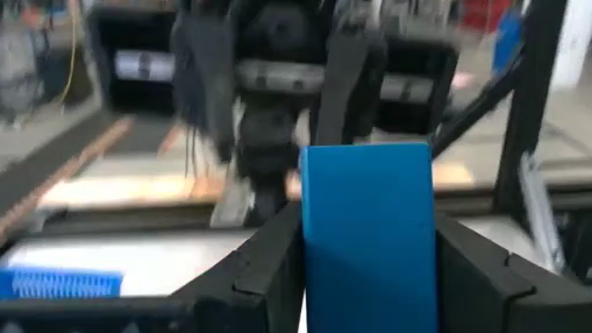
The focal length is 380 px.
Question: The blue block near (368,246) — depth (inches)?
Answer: Roughly 3.3in.

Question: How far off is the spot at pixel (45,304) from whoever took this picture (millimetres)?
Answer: Roughly 38mm.

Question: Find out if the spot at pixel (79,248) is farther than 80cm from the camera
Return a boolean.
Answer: False

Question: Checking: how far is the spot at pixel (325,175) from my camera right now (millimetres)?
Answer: Roughly 85mm.

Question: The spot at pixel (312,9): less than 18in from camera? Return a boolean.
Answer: True

